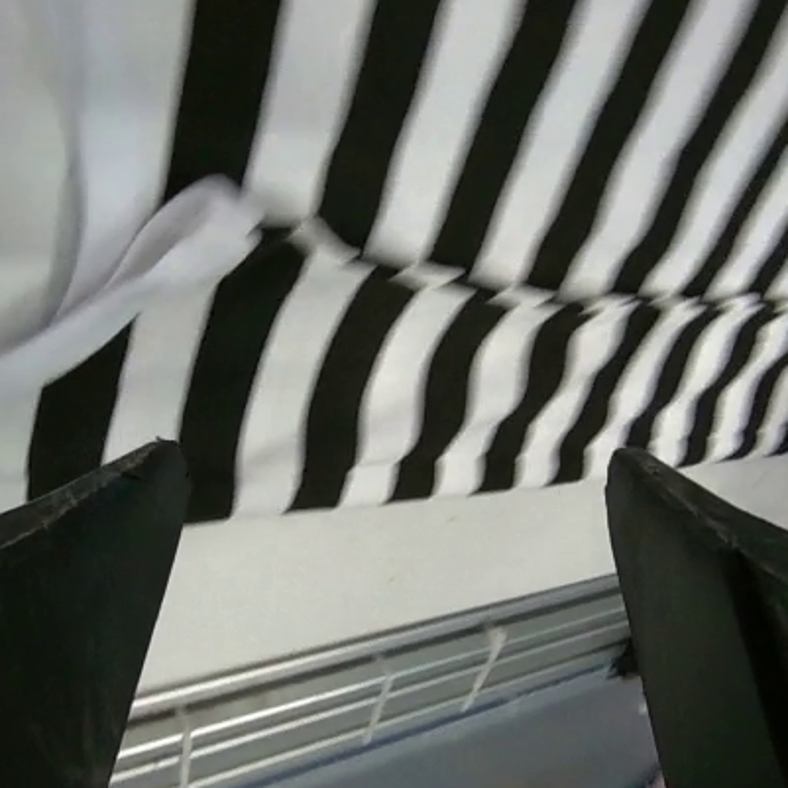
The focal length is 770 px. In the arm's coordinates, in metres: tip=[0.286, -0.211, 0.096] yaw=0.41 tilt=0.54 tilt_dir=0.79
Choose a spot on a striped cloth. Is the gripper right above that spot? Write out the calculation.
Striped cloth: at (606, 171)
Where the gripper would land: (256, 272)
Gap right in the picture ≈ 0.112 m
Gap up in the picture ≈ 0.005 m
Picture right, in the arm's axes = (cos(yaw), sin(yaw)) = (cos(0.41), sin(0.41)) = (0.917, 0.399)
Picture up, in the arm's axes = (-sin(yaw), cos(yaw)) = (-0.399, 0.917)
Move = gap right × picture right + gap up × picture up = 0.112 × (0.917, 0.399) + 0.005 × (-0.399, 0.917) = (0.101, 0.049) m
Target = tip + move = (0.286, -0.211) + (0.101, 0.049) = (0.387, -0.162) m
Length of the move = √(0.101² + 0.049²) = 0.112 m
Lined up (within 0.02 m)? 0.112 ≥ 0.02, so no
